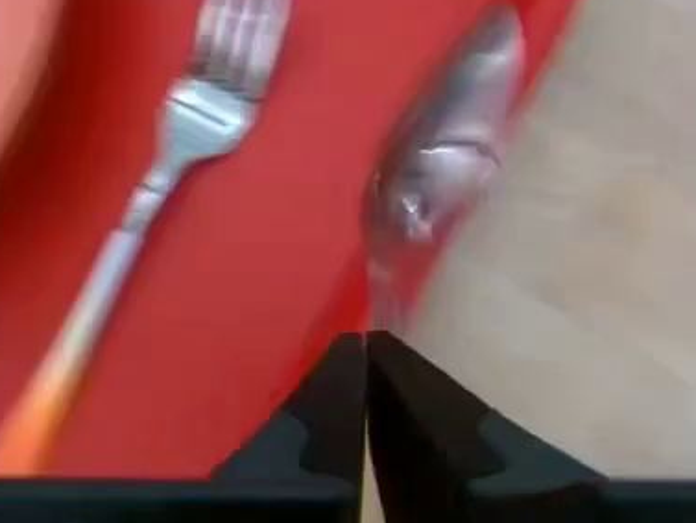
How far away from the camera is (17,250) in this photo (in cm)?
18.1

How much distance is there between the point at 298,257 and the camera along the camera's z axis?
17.5cm

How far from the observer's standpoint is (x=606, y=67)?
17.5cm

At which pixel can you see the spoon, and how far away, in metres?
(447, 135), 0.139 metres

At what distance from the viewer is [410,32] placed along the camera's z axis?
0.18 m

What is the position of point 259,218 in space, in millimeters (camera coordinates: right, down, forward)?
(-27, -13, 177)

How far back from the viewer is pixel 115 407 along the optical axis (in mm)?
176

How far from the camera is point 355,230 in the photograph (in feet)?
0.57

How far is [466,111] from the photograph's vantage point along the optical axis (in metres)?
0.14

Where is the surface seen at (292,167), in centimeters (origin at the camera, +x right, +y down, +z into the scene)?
(-1.7, -2.8, 17.8)

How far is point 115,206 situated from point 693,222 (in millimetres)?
167

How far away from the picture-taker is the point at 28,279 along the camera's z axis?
0.18 meters

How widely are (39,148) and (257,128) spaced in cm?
7.1

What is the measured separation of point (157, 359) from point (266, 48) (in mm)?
98
